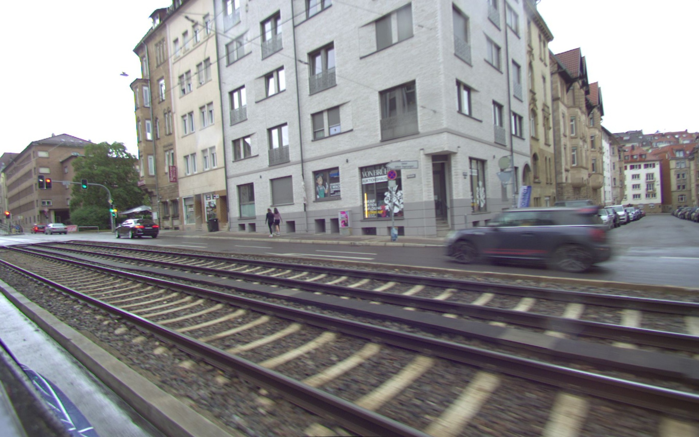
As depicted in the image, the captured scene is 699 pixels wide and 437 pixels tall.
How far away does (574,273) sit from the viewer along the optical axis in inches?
291

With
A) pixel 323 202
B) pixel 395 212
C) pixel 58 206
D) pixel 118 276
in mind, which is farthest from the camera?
pixel 58 206

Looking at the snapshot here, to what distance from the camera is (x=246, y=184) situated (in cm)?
2663

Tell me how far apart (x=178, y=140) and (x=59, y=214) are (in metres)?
64.6

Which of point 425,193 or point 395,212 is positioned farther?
point 395,212

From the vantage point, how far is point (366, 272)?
318 inches

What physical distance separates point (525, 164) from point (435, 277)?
73.5 ft

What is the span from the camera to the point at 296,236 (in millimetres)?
21594

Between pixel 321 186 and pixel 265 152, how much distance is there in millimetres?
5598

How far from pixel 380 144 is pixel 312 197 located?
5.73 meters

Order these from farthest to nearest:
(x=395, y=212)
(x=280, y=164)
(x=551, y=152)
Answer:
(x=551, y=152) > (x=280, y=164) > (x=395, y=212)

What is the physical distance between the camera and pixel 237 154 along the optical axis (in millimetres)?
28038

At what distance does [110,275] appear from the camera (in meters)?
10.4

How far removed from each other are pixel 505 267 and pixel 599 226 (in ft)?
6.79

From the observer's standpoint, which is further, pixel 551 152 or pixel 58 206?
pixel 58 206

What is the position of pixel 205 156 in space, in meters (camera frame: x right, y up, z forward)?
(-11.79, 5.04, 30.84)

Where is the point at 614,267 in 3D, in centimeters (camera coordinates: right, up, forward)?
(538, -97, 723)

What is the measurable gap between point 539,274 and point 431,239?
9.03 m

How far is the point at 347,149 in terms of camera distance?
66.2 feet

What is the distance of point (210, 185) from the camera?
3024 cm

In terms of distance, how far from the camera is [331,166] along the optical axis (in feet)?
68.9

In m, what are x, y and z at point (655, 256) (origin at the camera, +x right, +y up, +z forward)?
(5.86, -0.72, 6.83)

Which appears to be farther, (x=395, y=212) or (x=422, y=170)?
(x=395, y=212)
